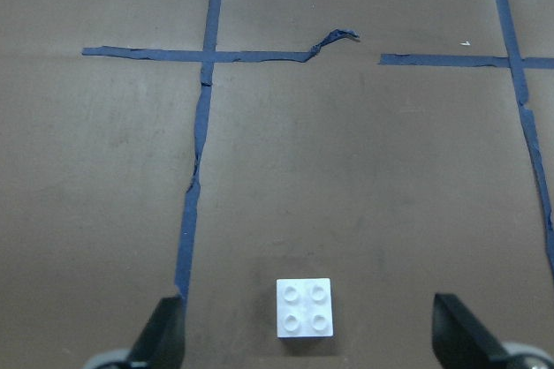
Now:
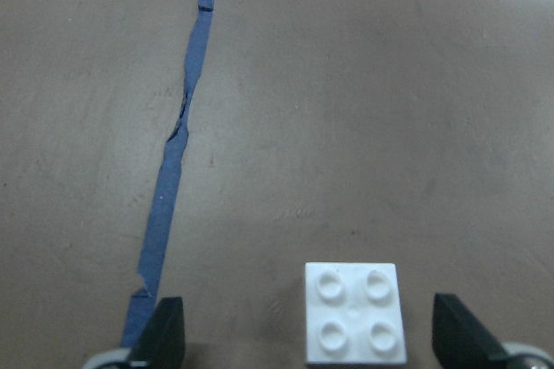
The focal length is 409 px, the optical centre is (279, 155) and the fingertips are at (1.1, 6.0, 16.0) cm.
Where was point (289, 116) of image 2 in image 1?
[268, 171]
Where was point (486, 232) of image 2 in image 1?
[392, 252]
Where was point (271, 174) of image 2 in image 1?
[256, 214]
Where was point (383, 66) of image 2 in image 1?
[334, 129]
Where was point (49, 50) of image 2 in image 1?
[95, 122]
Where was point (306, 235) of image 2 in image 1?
[279, 256]
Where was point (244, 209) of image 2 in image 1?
[239, 240]
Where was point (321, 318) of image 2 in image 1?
[285, 312]
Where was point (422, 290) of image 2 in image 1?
[349, 290]
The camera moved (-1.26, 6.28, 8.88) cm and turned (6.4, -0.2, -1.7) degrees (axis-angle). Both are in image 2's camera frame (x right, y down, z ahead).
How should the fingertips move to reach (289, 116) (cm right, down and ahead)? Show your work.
In image 1: (268, 171)
Lens distortion: small
With the camera's turn undone = (268, 171) rotated by (-6.4, 0.2, 1.7) degrees = (268, 217)
Shift in y = 217 − 116 = 101 px
Pixels from centre = 217 − 155 = 62 px
Depth = (focal length × move down − pixels from centre × move ahead) ÷ shift = (409 × 6.28 − 62 × 8.88) ÷ 101 = (2568.52 − 550.56) ÷ 101 = 2017.96 ÷ 101 = 20.0 cm
Right of the camera = (x − centre x) × depth ÷ focal length = (289 − 279) × 20.0 ÷ 409 = 0.5 cm
Down from the camera = (y − centre y) × depth ÷ focal length = (116 − 155) × 20.0 ÷ 409 = -1.9 cm
From the fingertips = (right, down, depth) − fingertips = (0.5, -1.9, 20.0) − (1.1, 6.0, 16.0) = (-0.6, -7.9, 4.0) cm
Between the fingers? no
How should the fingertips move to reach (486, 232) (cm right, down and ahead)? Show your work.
In image 1: (392, 252)
Lens distortion: small
With the camera's turn undone = (392, 252) rotated by (-6.4, 0.2, 1.7) degrees = (394, 305)
Shift in x = 394 − 486 = -92 px
Pixels from centre = 394 − 279 = 115 px
Depth = (focal length × move right − pixels from centre × move ahead) ÷ shift = (409 × (-1.26) − 115 × 8.88) ÷ (-92) = (-515.34 − 1021.2) ÷ (-92) = -1536.54 ÷ (-92) = 16.7 cm
Right of the camera = (x − centre x) × depth ÷ focal length = (486 − 279) × 16.7 ÷ 409 = 8.5 cm
Down from the camera = (y − centre y) × depth ÷ focal length = (232 − 155) × 16.7 ÷ 409 = 3.1 cm
From the fingertips = (right, down, depth) − fingertips = (8.5, 3.1, 16.7) − (1.1, 6.0, 16.0) = (7.4, -2.9, 0.7) cm
Between the fingers? no
